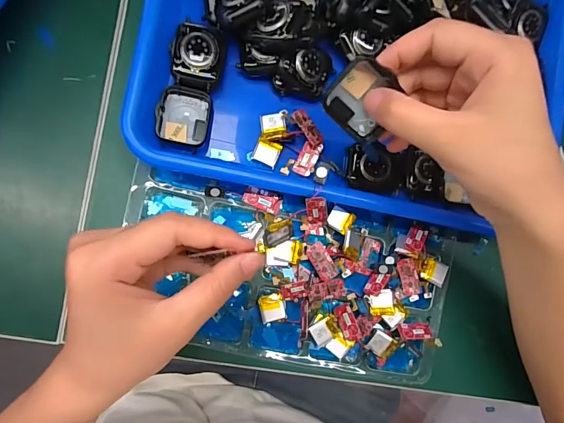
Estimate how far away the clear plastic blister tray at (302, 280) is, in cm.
29.1
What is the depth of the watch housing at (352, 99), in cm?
21.4
